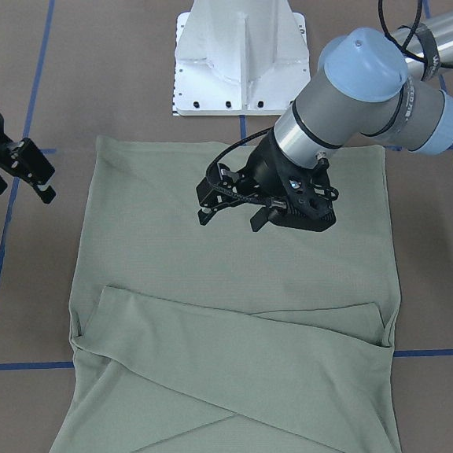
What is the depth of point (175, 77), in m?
1.060
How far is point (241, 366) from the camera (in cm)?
82.1
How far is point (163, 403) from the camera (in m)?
0.796
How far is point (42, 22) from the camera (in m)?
1.113
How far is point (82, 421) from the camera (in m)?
0.770
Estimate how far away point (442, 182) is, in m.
0.991
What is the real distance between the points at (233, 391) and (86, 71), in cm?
70.5
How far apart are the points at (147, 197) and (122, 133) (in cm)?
16.1
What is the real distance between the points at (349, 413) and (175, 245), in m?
0.393
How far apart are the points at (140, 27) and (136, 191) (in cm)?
41.1
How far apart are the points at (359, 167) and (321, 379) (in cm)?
40.6
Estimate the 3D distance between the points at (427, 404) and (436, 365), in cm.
6.6
